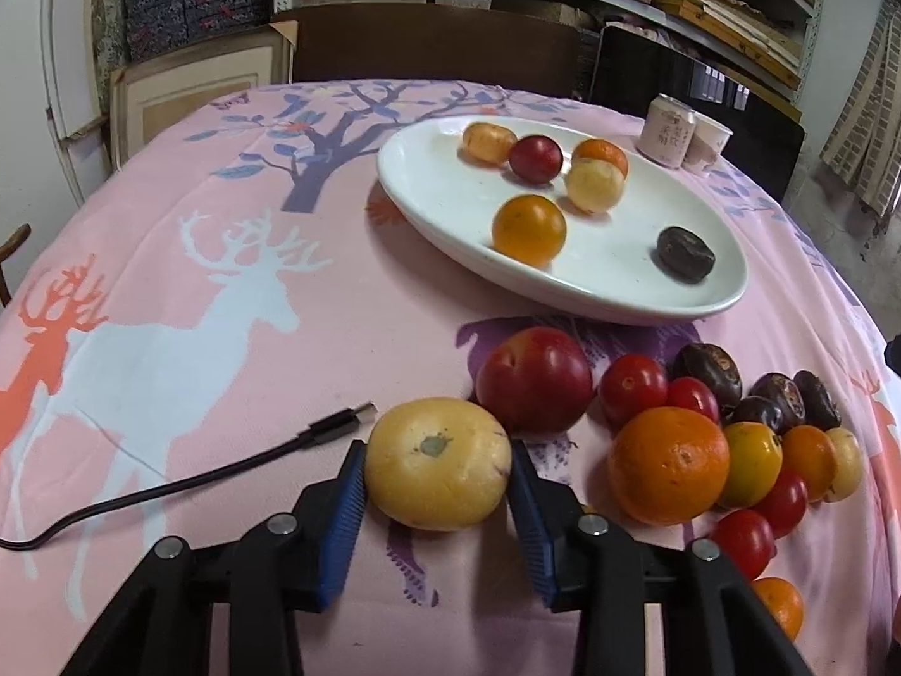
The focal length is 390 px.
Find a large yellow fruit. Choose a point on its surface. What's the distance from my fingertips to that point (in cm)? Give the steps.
Where the fingertips would meet: at (434, 457), depth ≈ 13.1 cm
Large yellow fruit: at (440, 457), depth ≈ 10.2 cm
Forward = object depth − fingertip depth = 10.2 − 13.1 = -2.9 cm
Right of the fingertips ≈ 0.1 cm
Down from the fingertips ≈ -0.8 cm
Distance = √(forward² + right² + down²) = √((-2.9)² + 0.1² + (-0.8)²) = 3.0 cm
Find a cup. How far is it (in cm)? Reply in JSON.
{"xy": [710, 137], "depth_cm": 35.6}
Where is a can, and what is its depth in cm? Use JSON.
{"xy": [668, 128], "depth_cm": 35.7}
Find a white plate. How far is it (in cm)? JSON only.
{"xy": [605, 274], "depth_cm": 20.3}
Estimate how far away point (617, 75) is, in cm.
211.9
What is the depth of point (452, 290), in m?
0.19
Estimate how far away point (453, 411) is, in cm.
11.2
